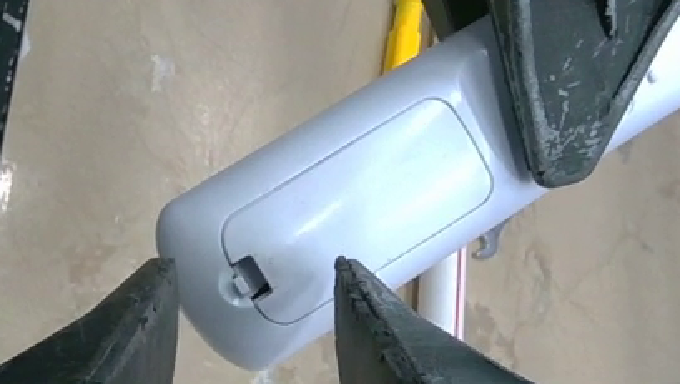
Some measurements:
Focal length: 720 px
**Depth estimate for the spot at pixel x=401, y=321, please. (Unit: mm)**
roughly 107 mm

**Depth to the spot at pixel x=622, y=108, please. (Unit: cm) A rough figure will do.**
roughly 17 cm

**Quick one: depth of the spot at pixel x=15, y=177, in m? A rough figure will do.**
roughly 0.31 m

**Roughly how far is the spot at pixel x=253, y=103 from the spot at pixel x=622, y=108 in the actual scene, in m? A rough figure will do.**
roughly 0.25 m

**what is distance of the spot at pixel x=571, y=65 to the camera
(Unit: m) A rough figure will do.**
roughly 0.16 m

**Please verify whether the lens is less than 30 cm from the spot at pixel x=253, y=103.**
no

